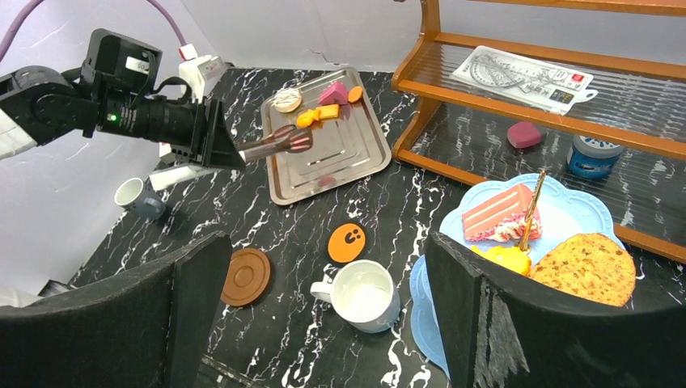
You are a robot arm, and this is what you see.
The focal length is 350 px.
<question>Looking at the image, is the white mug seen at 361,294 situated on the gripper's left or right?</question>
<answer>right</answer>
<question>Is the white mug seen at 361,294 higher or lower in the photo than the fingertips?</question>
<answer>lower</answer>
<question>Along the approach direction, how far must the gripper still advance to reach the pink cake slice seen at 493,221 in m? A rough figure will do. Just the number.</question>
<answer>0.11</answer>
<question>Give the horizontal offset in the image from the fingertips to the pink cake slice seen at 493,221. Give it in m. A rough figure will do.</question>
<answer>0.15 right</answer>
